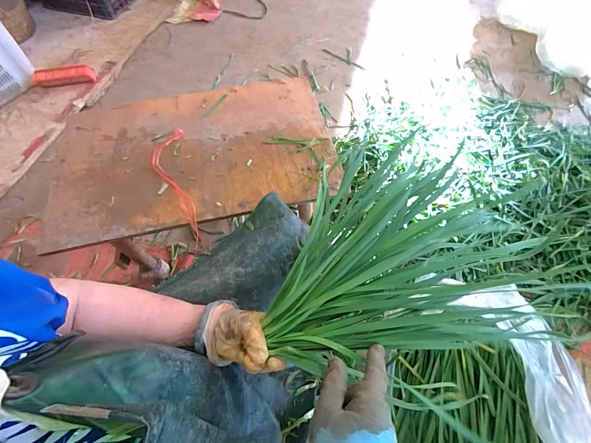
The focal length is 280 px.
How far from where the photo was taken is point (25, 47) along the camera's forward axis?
1.410 metres

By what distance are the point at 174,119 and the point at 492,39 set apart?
1.642 metres

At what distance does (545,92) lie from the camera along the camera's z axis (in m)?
1.248

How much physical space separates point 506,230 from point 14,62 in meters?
1.982

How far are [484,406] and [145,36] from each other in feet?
6.378

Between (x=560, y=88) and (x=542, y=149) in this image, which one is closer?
(x=542, y=149)

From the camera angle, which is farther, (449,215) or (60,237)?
(449,215)

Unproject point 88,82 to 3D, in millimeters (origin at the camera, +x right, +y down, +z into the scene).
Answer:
(-924, -623, 1261)

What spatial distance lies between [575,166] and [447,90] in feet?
1.843

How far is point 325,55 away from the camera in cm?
138.0

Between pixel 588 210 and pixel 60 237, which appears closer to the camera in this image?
pixel 60 237

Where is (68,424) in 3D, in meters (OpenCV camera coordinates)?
(-0.169, 0.152, 0.210)

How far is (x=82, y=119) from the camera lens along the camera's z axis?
70.2 cm

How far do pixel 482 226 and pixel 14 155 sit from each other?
5.655 ft

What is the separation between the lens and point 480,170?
0.977m

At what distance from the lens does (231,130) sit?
26.65 inches

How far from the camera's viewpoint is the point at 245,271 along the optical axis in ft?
1.397

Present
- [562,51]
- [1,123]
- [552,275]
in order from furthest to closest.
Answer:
1. [562,51]
2. [1,123]
3. [552,275]

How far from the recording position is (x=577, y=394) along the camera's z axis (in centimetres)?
53.2

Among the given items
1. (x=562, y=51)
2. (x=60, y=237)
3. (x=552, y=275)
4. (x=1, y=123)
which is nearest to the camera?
(x=60, y=237)

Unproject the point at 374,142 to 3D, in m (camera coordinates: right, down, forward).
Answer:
(0.295, -0.293, 1.047)

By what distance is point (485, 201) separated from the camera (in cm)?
92.0

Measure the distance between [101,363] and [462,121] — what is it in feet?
4.306
